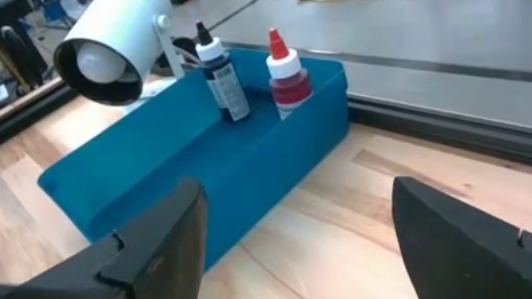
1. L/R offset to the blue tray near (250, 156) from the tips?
Left by 1.8 centimetres.
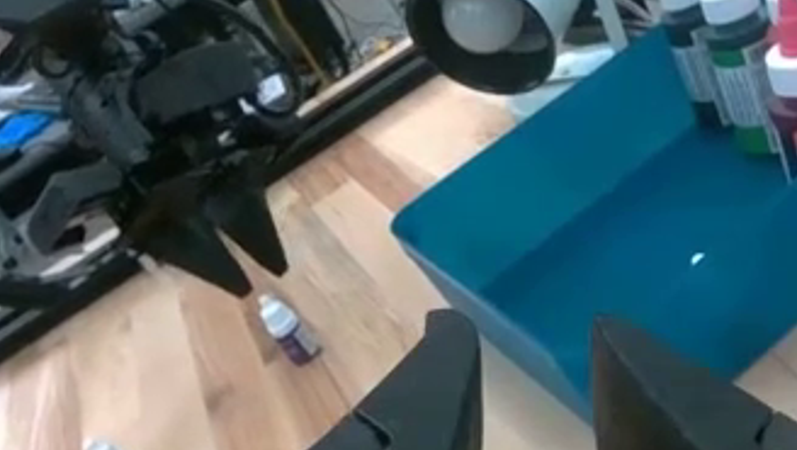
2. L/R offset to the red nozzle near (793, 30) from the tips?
Right by 12.0 centimetres.
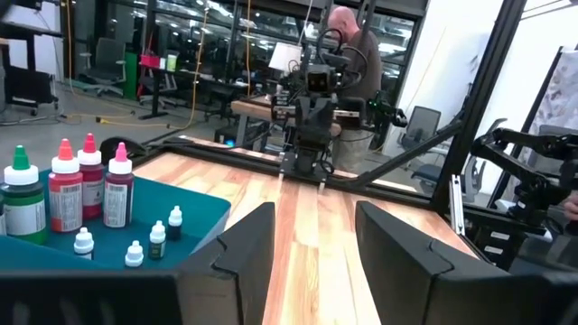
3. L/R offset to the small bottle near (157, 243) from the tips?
Left by 17.6 centimetres.
